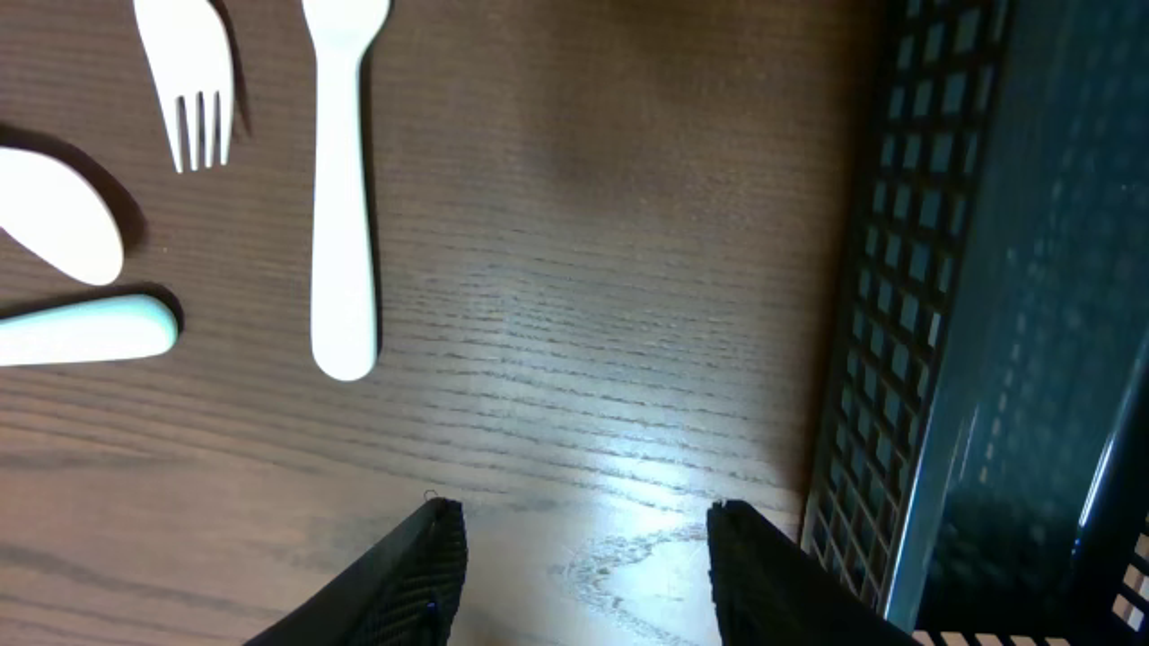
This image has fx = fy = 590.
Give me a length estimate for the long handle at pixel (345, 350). 10.4 cm.
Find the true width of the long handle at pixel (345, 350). 1.7 cm.
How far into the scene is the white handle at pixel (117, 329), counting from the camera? 19.8 cm.
